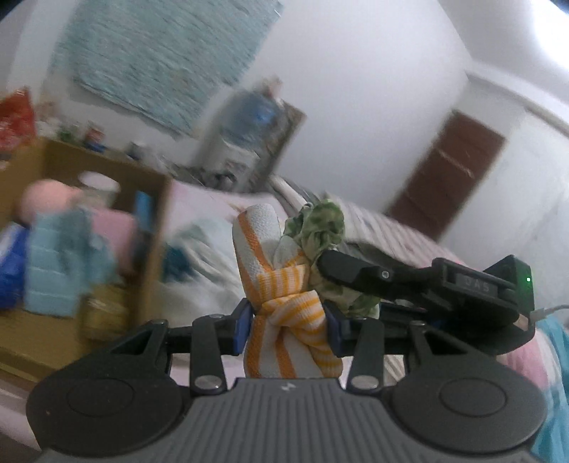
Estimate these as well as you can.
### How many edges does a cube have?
A cube has 12 edges.

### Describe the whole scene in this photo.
A black gripper is in the foreground of a bright, blurry room, with bunched fabric between its fingers. An open box holding colourful soft-looking items stands on the left, next to a pale surface with light-coloured material on it. Farther back are pale walls and a brown door.

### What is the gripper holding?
A white-and-orange striped cloth

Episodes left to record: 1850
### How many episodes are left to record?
1850 episodes

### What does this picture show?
It shows a black gripper with bunched fabric between its fingers, in a room with an open box of colourful items.

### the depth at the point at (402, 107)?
7.0 ft

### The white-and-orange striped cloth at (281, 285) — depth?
0.4 ft

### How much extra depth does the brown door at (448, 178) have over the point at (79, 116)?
3.9 ft

